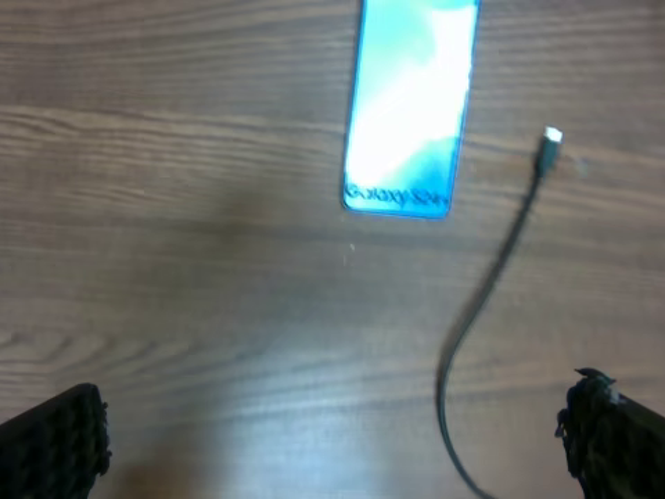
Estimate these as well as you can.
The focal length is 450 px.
[INFO] viewer distance to the spot at pixel (234,341) (mm): 334
[INFO] estimated depth of the spot at pixel (81,215) (mm): 313
[INFO] estimated 3D distance, the spot at pixel (25,157) to the spot at pixel (81,215) (mm): 53
[INFO] depth reading for the spot at pixel (204,349) (mm): 334
[INFO] distance camera to the spot at pixel (337,179) (mm): 316
